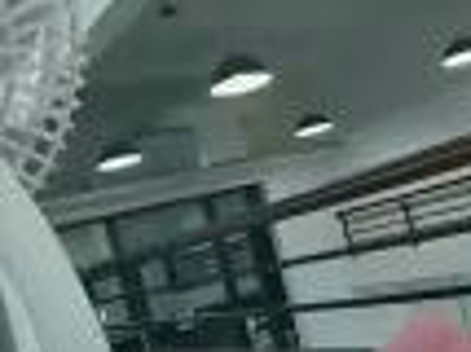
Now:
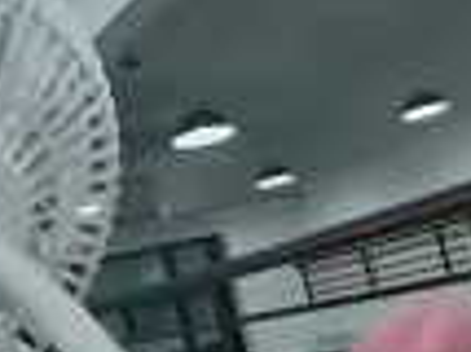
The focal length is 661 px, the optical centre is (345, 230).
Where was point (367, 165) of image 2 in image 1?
[407, 111]
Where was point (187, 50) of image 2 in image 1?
out of view
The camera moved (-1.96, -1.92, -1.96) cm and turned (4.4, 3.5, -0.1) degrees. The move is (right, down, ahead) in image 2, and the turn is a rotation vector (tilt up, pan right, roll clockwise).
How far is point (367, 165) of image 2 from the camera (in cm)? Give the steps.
Match in image 1: (407, 111)
Lens distortion: small
Corrected for the turn = (407, 111) rotated by (-4.4, -3.5, 0.1) degrees = (366, 163)
Parallax in y = 163 - 165 = -2 px, too small to triangulate
Depth ≈ 808.0 cm
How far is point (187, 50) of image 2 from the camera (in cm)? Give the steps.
Match in image 1: out of view, so can't triangulate
Depth ≈ 597.2 cm
